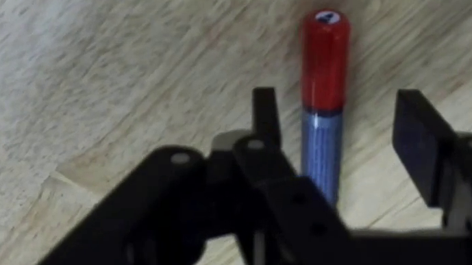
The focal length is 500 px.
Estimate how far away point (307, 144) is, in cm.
21.7
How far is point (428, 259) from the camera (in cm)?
9.0
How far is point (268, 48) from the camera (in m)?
0.200
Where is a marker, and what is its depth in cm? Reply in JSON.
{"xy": [323, 28], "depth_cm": 18.6}
